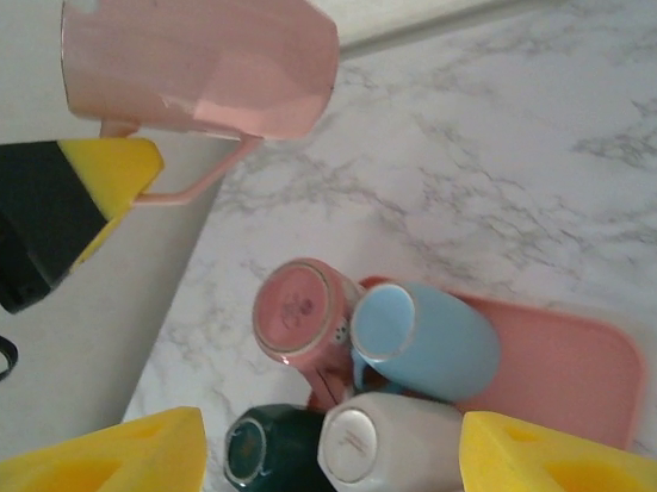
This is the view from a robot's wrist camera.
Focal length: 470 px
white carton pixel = White carton not found.
pixel [346, 321] distance from lens (inches) = 13.8
3D distance between pixel [250, 248] and the pink mug near [199, 51] (inches) = 19.0
